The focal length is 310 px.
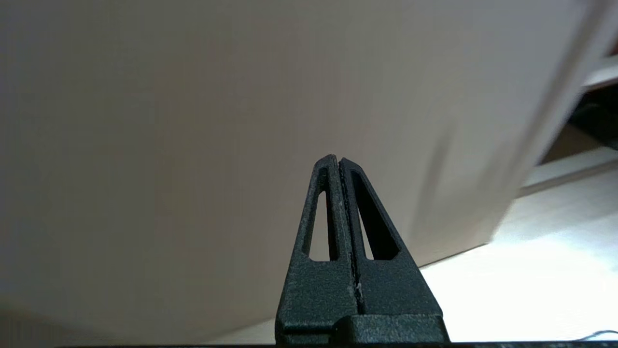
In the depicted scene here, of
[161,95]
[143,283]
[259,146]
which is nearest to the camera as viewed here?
[161,95]

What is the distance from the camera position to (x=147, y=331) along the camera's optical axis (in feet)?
2.26

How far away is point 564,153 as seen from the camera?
3.065 ft

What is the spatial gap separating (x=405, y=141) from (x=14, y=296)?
615mm

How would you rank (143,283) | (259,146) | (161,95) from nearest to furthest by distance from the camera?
(161,95) < (259,146) < (143,283)

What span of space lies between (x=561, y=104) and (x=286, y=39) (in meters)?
0.45

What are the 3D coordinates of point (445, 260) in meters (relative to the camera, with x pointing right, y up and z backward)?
(0.372, -0.210, -0.864)

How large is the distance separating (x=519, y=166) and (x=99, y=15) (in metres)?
0.67

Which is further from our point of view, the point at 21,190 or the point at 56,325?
the point at 56,325

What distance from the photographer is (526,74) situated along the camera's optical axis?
1.348 feet

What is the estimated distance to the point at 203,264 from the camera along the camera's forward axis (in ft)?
1.77

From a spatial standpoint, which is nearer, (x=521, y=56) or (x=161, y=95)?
(x=161, y=95)

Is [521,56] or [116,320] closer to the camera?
[521,56]

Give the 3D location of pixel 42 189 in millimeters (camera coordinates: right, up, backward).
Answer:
(-289, -5, -337)

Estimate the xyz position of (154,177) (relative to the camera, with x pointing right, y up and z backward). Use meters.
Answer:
(-0.182, 0.008, -0.368)

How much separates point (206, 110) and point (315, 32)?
0.432 ft

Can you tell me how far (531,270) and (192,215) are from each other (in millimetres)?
845

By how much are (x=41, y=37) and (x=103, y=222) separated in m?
0.24

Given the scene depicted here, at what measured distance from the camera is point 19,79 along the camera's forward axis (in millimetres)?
252

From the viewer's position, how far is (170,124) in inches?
12.68

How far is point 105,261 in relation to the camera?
0.46 meters

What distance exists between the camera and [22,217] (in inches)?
14.13

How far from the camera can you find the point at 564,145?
94.9cm
